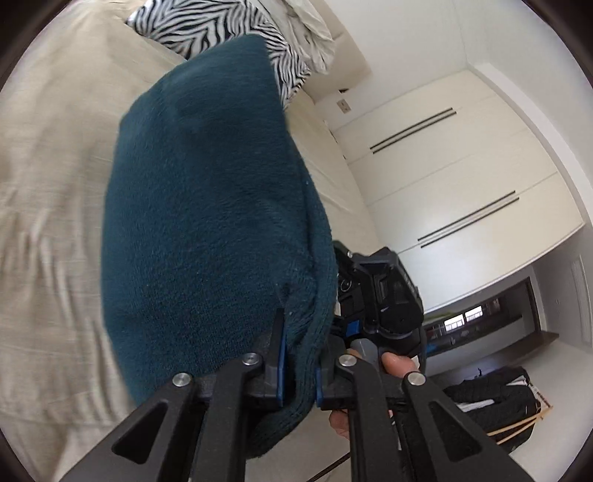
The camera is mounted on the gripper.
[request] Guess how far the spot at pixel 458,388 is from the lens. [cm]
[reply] Its depth is about 132.3 cm.
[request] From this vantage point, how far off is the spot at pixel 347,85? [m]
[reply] Approximately 1.587 m.
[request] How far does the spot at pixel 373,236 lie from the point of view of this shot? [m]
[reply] The camera is 1.049 m from the spot at pixel 373,236.
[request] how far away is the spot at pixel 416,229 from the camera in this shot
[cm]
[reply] I'd say 158.2 cm.
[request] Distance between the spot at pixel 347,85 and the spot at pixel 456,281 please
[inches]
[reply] 72.7 in or so.
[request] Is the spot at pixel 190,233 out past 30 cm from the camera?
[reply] nope
